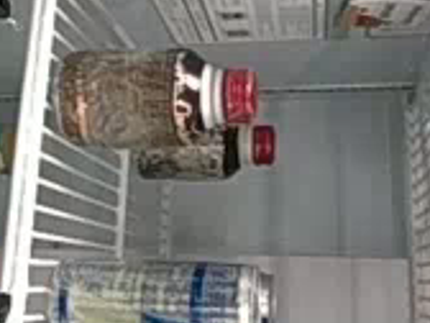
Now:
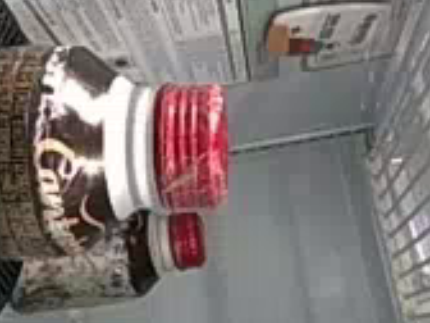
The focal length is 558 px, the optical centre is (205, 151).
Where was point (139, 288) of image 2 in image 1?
[227, 171]
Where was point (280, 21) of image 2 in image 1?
[353, 3]
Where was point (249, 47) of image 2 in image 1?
[329, 16]
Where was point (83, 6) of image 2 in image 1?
out of view
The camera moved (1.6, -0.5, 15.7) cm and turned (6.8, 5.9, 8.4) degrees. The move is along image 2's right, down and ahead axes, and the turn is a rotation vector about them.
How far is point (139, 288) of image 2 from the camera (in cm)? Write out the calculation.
Match in image 1: (227, 171)
Lens distortion: small
Corrected for the turn = (227, 171) rotated by (-6.8, -5.9, -8.4) degrees = (177, 239)
Disparity in y = 239 - 288 = -49 px
Pixels from centre = 239 - 151 = 88 px
Depth = (focal length * move down - pixels from centre * move ahead) / disparity = (558 * (-0.5) - 88 * 15.7) / (-49) = (-279 - 1381.6) / (-49) = -1660.6 / (-49) = 33.9 cm
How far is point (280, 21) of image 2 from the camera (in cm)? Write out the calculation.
Match in image 1: (353, 3)
Lens distortion: small
Corrected for the turn = (353, 3) rotated by (-6.8, -5.9, -8.4) degrees = (273, 59)
Disparity in y = 59 - 21 = 38 px
Pixels from centre = 59 - 151 = -92 px
Depth = (focal length * move down - pixels from centre * move ahead) / disparity = (558 * (-0.5) - (-92) * 15.7) / 38 = (-279 - (-1444.4)) / 38 = 1165.4 / 38 = 30.7 cm
